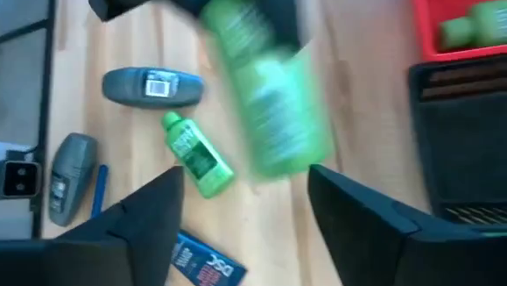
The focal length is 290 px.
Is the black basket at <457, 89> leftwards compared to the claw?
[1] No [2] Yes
1
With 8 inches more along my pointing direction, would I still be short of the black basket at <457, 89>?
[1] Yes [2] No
2
